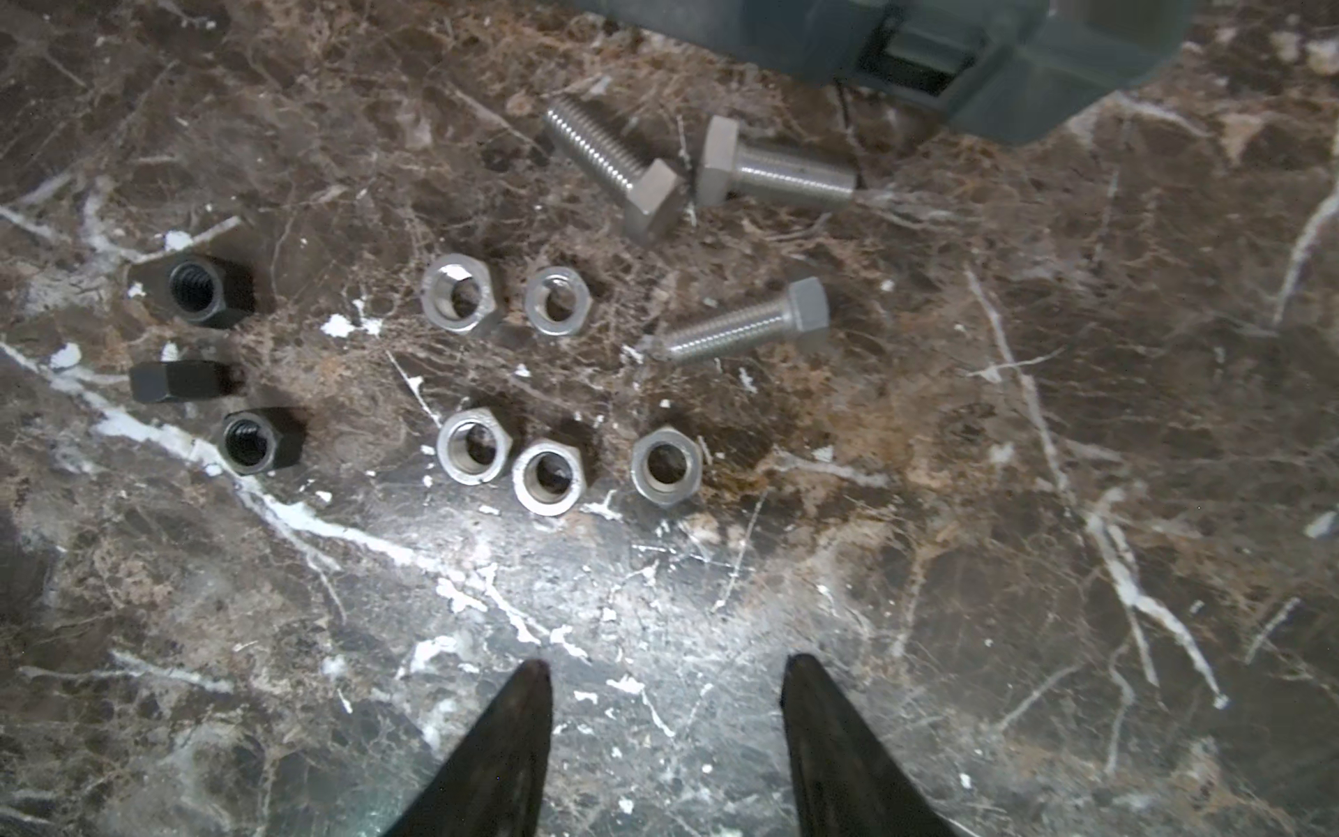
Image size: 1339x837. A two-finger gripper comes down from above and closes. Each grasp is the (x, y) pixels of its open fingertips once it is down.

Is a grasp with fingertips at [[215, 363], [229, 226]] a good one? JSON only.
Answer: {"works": false, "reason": "blocked"}

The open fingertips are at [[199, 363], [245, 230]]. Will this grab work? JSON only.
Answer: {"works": false, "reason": "blocked"}

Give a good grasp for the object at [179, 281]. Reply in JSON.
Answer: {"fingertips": [[147, 319], [297, 266]]}

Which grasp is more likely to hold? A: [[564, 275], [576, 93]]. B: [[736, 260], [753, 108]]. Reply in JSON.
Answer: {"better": "B", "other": "slips"}

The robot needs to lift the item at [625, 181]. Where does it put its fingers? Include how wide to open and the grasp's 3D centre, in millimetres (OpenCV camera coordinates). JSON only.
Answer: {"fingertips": [[705, 85], [720, 276]], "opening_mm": 58, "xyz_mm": [15, -72, 156]}

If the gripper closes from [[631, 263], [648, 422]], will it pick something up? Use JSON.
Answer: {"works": false, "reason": "slips"}

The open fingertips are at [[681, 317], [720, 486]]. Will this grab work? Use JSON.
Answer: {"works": false, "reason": "blocked"}

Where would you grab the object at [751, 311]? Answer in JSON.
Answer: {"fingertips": [[731, 269], [743, 391]]}

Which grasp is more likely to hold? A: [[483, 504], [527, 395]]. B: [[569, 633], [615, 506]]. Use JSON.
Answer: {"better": "A", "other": "misses"}

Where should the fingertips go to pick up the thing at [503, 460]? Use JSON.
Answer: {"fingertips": [[496, 522], [546, 394]]}

